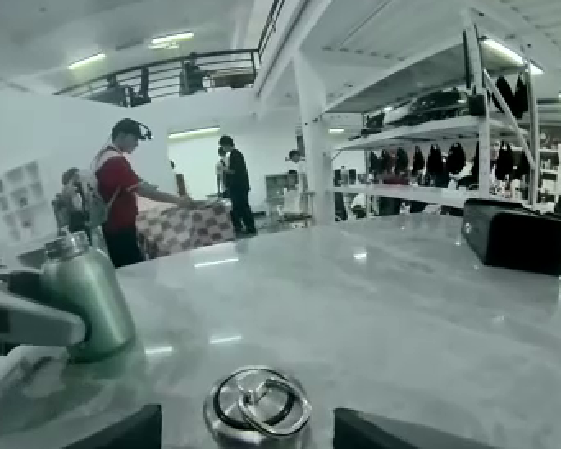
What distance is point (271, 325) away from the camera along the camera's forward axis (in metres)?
0.22

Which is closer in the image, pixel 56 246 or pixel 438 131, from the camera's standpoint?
pixel 56 246

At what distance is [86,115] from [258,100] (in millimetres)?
3203

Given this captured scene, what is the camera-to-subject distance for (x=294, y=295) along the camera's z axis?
11.16 inches

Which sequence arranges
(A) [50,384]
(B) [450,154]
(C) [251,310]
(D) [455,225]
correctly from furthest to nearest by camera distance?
(B) [450,154] > (D) [455,225] > (C) [251,310] > (A) [50,384]

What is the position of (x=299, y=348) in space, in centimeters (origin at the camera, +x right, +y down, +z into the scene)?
(1.7, 9.8, 18.4)

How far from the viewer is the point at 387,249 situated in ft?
1.47

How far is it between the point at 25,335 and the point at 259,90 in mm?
5388

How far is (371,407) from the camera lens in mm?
121

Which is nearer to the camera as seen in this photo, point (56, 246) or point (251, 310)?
point (56, 246)

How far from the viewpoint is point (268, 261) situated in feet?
1.42

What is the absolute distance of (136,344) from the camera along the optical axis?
19.6cm

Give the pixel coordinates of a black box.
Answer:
(517, 240)

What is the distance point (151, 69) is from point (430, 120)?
5422mm

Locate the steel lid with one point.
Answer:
(261, 425)

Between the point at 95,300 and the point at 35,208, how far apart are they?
4.45 m

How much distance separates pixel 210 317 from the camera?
246 mm

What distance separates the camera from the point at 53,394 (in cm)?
11.8

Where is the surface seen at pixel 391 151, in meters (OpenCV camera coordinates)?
(1.189, -0.815, 2.687)
